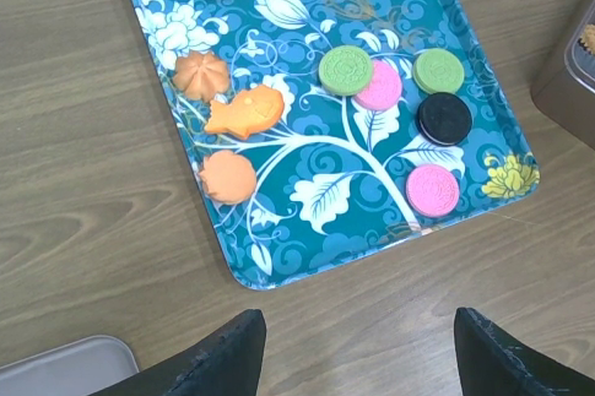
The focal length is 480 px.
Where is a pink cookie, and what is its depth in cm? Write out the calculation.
Position in the image: (382, 93)
Opposite edges: (370, 82), (399, 98)
Apparent size = sqrt((399 - 370)^2 + (98 - 82)^2) = 33 px
True size: about 2.7 cm
Distance = focal length * true size / apparent size = 480 * 2.7 / 33 = 39.3 cm
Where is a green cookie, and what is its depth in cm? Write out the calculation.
Position in the image: (347, 66)
Opposite edges: (319, 71), (372, 71)
Apparent size = 372 - 319 = 53 px
True size: about 4.2 cm
Distance = focal length * true size / apparent size = 480 * 4.2 / 53 = 38.0 cm
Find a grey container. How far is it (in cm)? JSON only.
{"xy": [564, 93], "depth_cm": 40.6}
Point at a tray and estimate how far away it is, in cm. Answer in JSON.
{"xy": [333, 164], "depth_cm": 37.5}
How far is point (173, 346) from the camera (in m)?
0.324
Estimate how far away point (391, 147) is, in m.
0.390
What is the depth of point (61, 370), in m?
0.303
